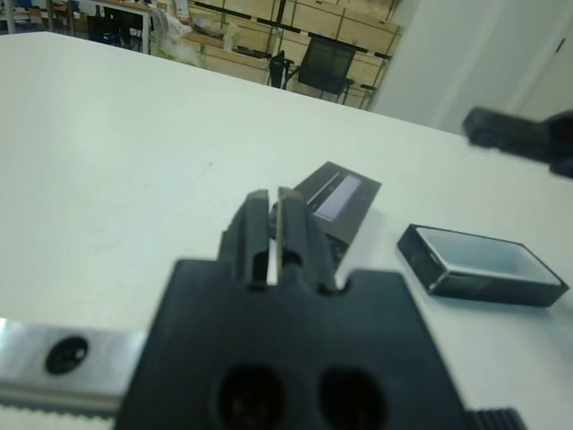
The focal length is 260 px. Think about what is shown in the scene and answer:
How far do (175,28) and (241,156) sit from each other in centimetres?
247.7

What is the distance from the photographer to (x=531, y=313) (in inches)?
7.11

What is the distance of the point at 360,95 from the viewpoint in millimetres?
2398

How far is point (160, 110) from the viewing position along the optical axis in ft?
1.087

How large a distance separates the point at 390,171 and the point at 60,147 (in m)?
0.353

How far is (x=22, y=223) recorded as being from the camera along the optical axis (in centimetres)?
14.8

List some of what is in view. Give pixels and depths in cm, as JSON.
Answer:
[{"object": "lid", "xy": [335, 201], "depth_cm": 19.2}]

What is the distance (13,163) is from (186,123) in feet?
0.564

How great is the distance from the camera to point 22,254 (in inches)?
5.24

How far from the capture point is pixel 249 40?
228.9 centimetres

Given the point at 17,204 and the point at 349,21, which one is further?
the point at 349,21

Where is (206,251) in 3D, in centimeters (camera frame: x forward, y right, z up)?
(16.3, -4.1, -2.1)

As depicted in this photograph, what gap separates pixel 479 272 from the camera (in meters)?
0.167

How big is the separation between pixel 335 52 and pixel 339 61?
74 mm

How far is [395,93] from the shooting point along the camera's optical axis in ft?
7.254

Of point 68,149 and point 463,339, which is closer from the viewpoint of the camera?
point 463,339

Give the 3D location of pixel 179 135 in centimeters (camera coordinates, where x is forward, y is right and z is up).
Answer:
(28.6, -10.2, 8.8)

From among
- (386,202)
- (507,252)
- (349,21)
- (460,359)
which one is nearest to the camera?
(460,359)
